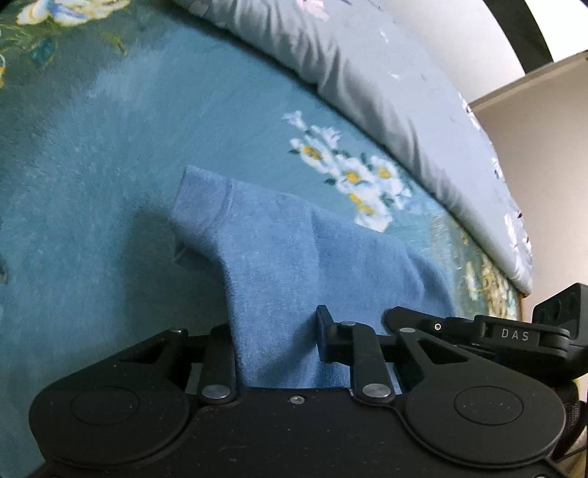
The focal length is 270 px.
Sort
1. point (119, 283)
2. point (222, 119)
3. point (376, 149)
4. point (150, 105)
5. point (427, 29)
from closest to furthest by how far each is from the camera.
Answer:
point (119, 283), point (150, 105), point (222, 119), point (376, 149), point (427, 29)

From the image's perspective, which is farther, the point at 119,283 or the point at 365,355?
the point at 119,283

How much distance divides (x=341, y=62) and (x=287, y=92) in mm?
87

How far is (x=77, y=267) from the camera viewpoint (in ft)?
0.442

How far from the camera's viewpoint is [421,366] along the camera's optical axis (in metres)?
0.068

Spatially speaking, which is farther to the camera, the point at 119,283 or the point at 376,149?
the point at 376,149

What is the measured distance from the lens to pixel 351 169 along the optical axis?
0.343 m

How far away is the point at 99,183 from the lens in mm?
156

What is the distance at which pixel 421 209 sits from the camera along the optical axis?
43.4 cm

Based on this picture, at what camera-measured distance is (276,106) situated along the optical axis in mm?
290

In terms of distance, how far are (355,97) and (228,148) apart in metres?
0.212

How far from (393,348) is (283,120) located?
0.275 m

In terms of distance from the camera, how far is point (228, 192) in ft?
0.434

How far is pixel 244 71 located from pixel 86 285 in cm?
27.9

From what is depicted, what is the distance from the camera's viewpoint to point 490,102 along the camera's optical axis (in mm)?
2480

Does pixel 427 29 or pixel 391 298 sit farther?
pixel 427 29

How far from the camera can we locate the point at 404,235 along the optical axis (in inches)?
14.74

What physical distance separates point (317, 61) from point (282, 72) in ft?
0.161

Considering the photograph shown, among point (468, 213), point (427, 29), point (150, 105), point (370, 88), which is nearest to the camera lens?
point (150, 105)

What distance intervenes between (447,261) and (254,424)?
1.589ft

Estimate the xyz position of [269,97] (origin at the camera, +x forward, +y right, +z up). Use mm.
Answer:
(288, -33, 172)

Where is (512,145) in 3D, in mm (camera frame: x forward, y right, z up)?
(2099, 2277, 1050)

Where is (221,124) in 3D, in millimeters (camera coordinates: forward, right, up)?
(237, -73, 115)
